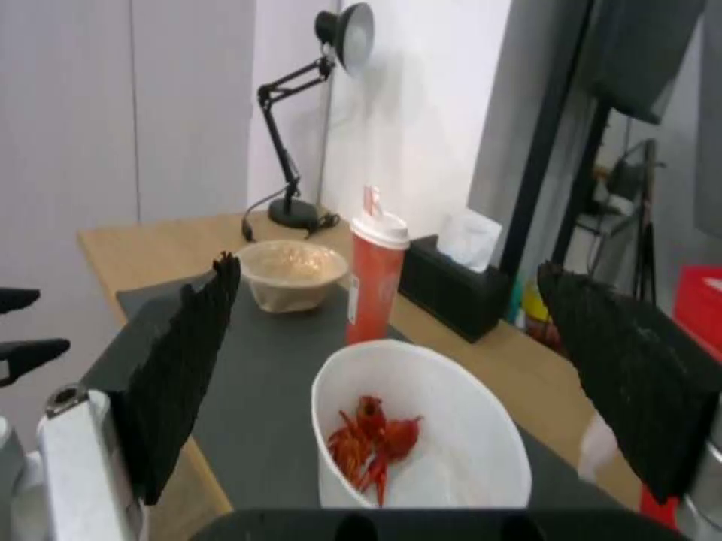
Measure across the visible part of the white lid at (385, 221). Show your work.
Actual size ≈ 6.7 cm
Opposite edges: (362, 211), (408, 231)
Apparent size = √((408 - 362)² + (231 - 211)²) = 50 px
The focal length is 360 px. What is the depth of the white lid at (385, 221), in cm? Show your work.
Depth = focal length × actual size / apparent size = 360 × 6.7 / 50 = 48.2 cm
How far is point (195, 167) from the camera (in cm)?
133.3
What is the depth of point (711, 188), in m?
1.563
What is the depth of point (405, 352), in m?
0.487
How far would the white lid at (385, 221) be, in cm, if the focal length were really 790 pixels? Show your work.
Depth = focal length × actual size / apparent size = 790 × 6.7 / 50 = 105.9 cm
